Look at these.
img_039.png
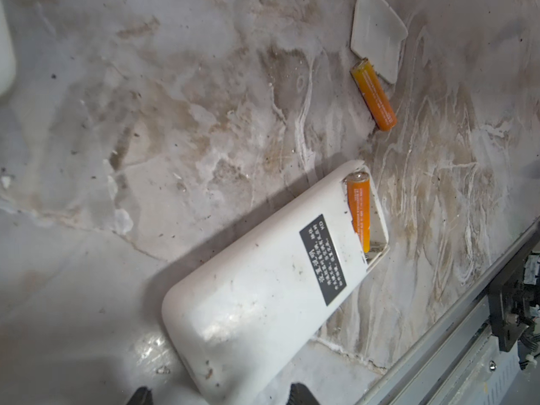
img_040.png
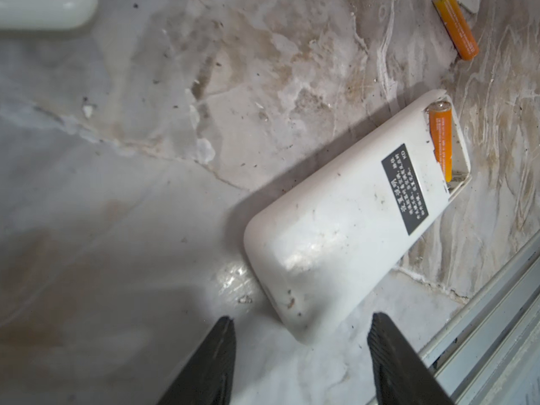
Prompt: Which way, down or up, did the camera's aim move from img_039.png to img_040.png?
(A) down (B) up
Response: A

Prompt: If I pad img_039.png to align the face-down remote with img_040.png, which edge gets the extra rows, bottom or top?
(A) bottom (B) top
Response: A

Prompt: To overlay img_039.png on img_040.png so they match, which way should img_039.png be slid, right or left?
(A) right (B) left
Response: A

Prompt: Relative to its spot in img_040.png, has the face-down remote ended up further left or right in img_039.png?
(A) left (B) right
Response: A

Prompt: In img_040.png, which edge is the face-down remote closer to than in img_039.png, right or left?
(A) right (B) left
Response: A

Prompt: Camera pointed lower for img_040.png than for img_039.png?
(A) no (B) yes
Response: B

